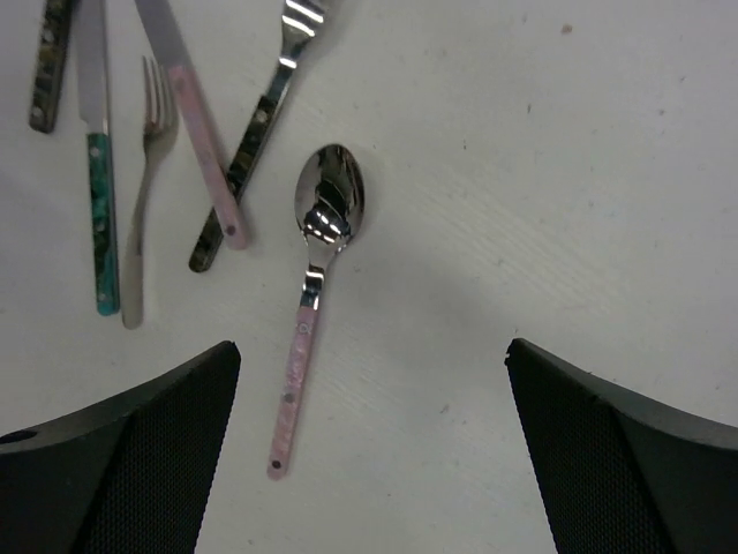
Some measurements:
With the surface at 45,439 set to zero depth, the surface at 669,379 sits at 19.7cm.
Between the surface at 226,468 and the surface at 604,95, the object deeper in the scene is the surface at 226,468.
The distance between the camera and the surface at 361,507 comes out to 29.4cm.
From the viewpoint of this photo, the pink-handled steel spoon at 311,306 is 28.0cm away.
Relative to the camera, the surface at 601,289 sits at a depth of 26.5cm.
